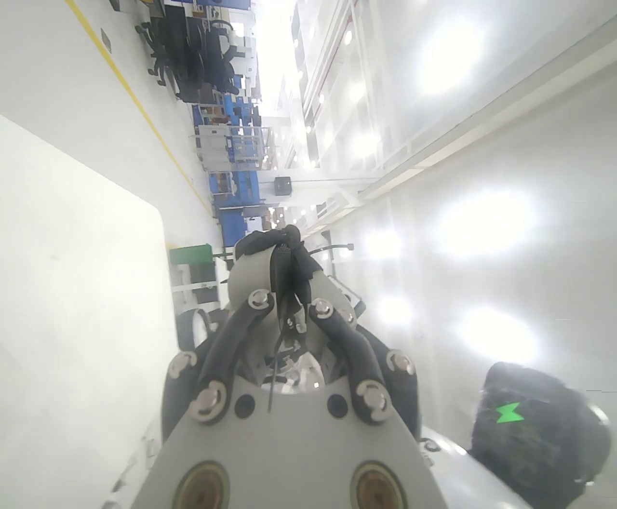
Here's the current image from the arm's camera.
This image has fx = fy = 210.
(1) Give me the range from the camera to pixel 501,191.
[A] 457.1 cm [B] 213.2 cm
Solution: B
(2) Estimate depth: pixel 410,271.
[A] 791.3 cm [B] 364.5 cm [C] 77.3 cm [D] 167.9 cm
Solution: B
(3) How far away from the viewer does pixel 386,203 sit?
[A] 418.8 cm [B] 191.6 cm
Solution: A
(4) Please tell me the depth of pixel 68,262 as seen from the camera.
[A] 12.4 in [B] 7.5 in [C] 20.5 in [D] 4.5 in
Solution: A
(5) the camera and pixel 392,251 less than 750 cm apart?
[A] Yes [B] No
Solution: A
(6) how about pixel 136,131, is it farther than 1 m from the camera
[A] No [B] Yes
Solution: B
